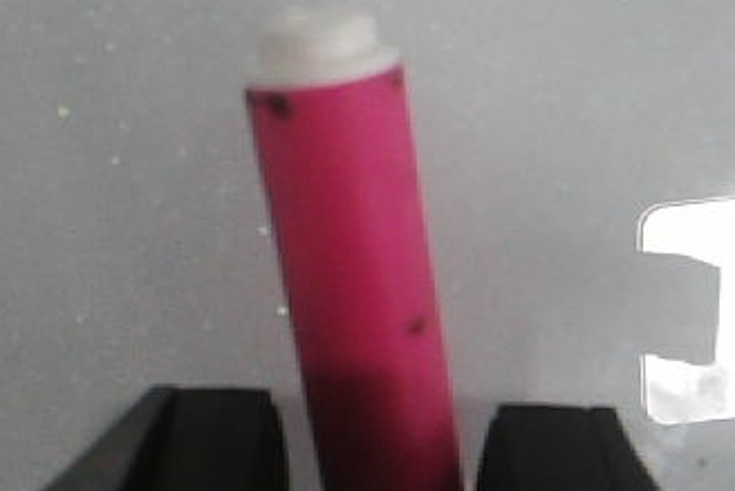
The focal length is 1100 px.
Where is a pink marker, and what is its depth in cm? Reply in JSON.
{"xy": [328, 88], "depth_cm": 9.5}
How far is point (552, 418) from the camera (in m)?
0.11
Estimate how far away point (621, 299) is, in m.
0.12
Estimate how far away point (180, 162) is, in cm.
10.8
